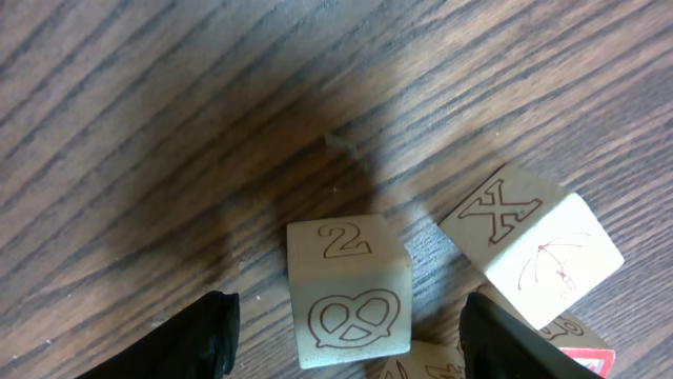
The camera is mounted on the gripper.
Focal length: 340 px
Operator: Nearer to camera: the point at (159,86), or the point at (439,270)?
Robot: The point at (159,86)
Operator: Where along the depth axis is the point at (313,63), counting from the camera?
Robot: 9.3 centimetres
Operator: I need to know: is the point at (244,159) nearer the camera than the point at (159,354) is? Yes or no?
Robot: No
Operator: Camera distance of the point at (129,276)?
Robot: 10.6 centimetres
